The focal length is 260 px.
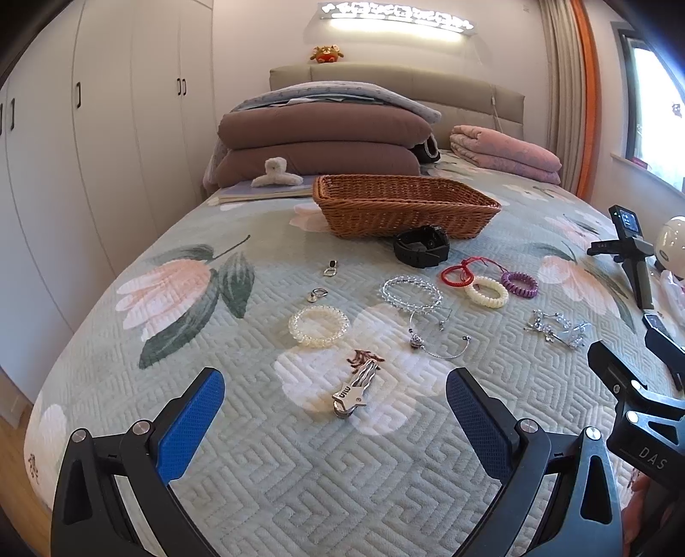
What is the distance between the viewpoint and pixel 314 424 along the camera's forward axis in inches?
6.45

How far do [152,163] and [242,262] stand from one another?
1.315 m

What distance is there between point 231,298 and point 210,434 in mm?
157

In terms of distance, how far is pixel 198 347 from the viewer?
219mm

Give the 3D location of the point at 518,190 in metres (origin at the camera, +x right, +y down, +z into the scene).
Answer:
(0.690, -0.392, 0.779)

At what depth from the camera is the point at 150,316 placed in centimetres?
25.2

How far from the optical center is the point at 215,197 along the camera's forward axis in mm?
619

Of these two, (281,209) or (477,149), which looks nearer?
(281,209)

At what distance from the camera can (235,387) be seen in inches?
7.32

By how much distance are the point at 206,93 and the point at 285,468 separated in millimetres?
2256

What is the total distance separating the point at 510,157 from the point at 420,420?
4.875ft

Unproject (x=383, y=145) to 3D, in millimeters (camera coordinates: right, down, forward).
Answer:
(137, -431, 683)

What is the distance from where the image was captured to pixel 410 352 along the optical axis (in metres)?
0.214

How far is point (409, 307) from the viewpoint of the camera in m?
0.258

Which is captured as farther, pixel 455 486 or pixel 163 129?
pixel 163 129

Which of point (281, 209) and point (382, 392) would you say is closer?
point (382, 392)

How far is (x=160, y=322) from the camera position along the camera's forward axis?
0.245 metres

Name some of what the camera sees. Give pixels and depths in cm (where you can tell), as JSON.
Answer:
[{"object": "coil bracelet", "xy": [319, 325]}, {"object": "watch", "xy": [422, 247]}, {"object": "bead bracelet", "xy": [412, 292]}, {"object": "bed", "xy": [299, 492], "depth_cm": 12.6}, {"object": "basket", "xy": [402, 210], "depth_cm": 32.9}, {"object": "metal clip", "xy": [355, 387], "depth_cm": 17.7}]
